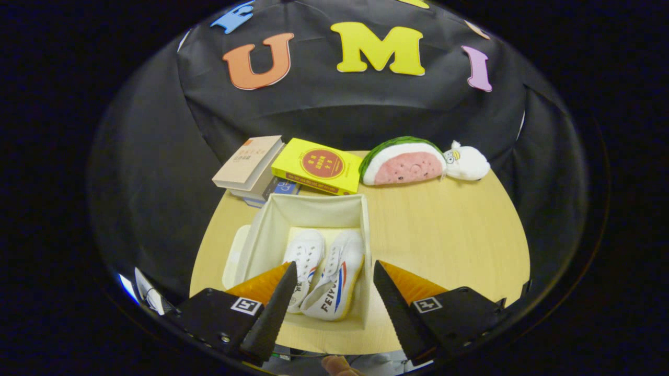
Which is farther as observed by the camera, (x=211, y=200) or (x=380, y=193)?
(x=211, y=200)

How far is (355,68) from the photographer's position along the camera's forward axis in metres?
0.41

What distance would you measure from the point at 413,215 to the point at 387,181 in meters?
0.13

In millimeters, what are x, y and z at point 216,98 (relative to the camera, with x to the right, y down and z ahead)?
(-533, -467, 455)

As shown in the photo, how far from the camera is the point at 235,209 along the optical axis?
510 mm

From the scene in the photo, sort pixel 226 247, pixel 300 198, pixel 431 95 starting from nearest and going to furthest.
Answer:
pixel 300 198 < pixel 226 247 < pixel 431 95

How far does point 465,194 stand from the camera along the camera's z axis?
0.46m

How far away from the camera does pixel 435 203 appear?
446 mm

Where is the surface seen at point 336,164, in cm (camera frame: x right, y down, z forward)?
(-0.7, -9.5, 48.7)

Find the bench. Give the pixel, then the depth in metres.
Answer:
(449, 235), 0.363 metres

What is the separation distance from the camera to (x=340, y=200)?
0.29 metres

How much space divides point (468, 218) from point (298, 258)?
0.48 metres

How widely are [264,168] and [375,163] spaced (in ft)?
1.03

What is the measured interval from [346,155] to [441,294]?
49.9 cm

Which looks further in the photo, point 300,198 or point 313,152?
point 313,152

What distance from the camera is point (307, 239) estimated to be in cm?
33.5

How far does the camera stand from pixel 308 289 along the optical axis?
0.24 m

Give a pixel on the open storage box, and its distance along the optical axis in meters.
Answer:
(313, 209), 0.321 meters

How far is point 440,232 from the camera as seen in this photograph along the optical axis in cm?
37.5
